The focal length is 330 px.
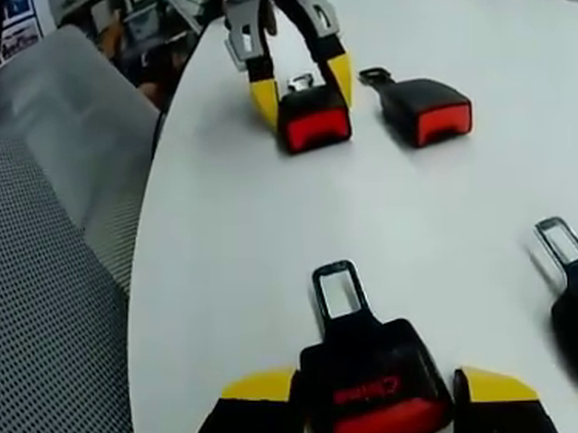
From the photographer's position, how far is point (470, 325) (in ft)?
0.418

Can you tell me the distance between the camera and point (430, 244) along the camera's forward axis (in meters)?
0.166

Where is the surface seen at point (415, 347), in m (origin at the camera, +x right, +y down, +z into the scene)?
(0.045, 0.048, 0.106)

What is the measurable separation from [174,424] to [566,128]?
363mm

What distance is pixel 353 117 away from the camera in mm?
284

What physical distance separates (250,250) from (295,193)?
53mm

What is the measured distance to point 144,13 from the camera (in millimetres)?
1788

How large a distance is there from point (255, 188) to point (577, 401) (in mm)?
242

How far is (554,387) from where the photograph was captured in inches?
3.59

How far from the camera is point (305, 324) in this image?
156mm

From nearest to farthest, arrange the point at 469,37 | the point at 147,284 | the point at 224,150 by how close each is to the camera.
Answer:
the point at 147,284
the point at 224,150
the point at 469,37

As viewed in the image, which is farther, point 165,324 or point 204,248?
point 204,248

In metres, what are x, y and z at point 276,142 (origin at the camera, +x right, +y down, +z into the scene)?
(-0.012, -0.065, 0.285)

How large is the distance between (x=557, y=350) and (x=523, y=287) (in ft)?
0.127

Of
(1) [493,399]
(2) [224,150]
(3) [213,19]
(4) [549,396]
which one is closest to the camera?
(1) [493,399]

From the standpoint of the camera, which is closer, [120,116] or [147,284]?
[147,284]

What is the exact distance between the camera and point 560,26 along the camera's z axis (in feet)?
1.414

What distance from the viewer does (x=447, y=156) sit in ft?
0.703

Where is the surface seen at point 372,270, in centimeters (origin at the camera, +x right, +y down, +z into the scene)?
(4.3, 2.8, 16.6)

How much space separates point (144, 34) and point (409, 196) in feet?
7.825

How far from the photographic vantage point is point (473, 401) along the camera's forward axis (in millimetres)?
71

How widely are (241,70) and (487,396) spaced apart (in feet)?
0.939

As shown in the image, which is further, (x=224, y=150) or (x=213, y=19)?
(x=213, y=19)
